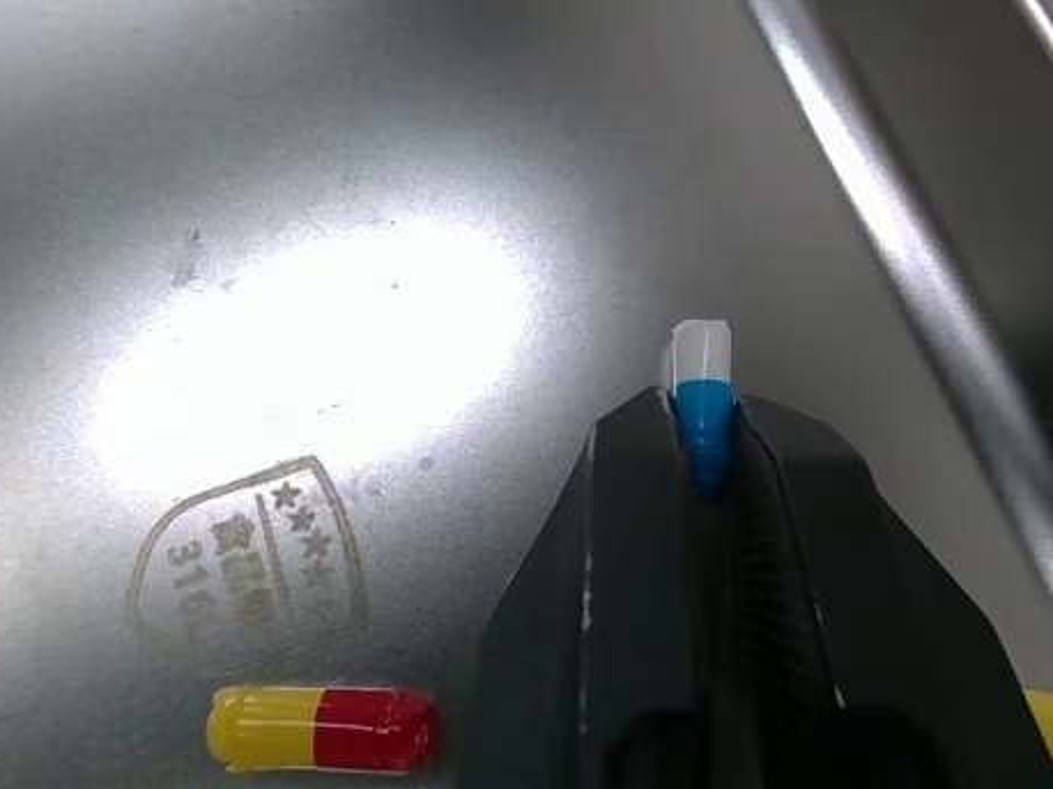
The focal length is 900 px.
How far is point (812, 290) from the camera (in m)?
0.124
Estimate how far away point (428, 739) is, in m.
0.093
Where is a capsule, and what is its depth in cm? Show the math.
Position in the image: (258, 728)
Edge pixels: (208, 729), (437, 729)
Size in the image = 437 - 208 = 229 px
True size ≈ 2.3 cm
Depth = focal length · true size / size in the image = 900 · 2.3 / 229 = 9.0 cm
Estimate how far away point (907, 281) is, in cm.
12.5
